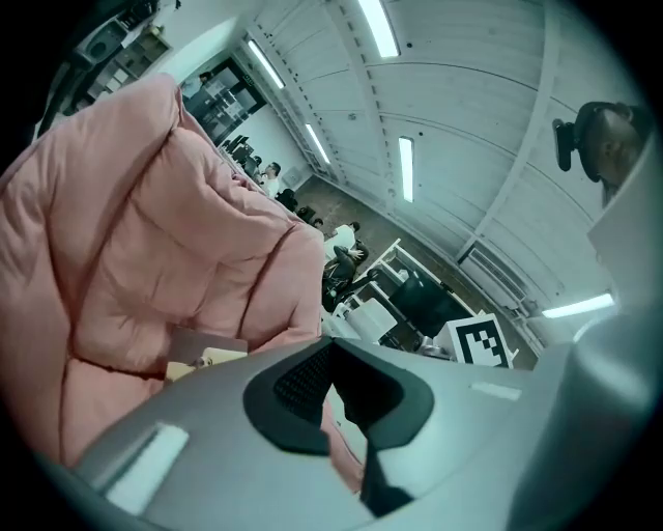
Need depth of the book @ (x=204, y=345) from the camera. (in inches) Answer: 9.8 in.
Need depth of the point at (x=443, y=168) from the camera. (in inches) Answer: 73.3 in.
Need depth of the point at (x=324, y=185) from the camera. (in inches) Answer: 208.7 in.
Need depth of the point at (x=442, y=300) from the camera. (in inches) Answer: 86.8 in.
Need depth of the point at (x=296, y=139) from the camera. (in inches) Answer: 166.0 in.
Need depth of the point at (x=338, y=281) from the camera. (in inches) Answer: 71.1 in.
